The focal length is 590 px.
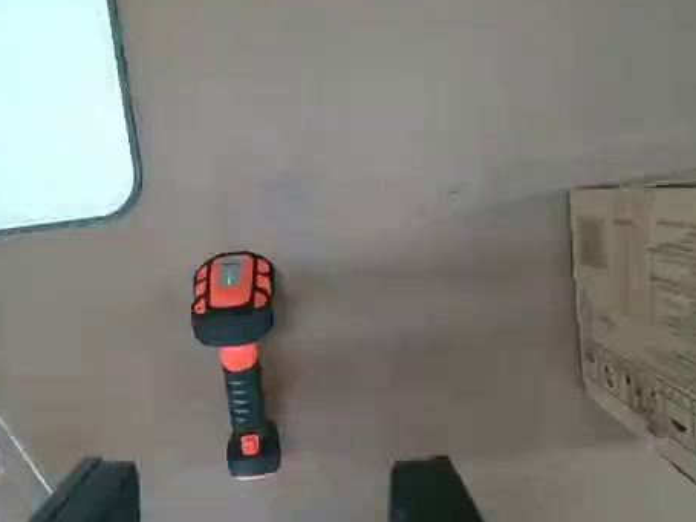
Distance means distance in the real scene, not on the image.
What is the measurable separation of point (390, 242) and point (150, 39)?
0.946ft

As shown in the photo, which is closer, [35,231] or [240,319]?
[240,319]

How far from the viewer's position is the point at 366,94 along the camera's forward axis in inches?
21.49

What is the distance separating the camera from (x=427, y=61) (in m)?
0.545

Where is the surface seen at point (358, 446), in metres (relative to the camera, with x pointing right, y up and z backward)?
(0.010, -0.184, -0.583)

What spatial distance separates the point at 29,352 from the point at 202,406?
0.180m

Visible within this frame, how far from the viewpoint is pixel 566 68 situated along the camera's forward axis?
0.550 meters

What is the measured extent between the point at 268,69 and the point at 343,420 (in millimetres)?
340

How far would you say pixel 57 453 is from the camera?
1.886ft

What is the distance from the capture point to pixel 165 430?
576 mm

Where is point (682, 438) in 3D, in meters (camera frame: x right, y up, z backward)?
(0.228, -0.122, -0.414)

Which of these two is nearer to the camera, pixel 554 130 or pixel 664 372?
pixel 664 372

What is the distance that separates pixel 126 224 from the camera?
0.551m

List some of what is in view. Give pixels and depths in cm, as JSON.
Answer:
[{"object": "barcode scanner", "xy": [233, 294], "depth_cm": 48.9}]

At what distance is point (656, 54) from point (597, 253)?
19.2 centimetres

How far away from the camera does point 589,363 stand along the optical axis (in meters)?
0.560

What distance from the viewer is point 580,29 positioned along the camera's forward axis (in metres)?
0.546
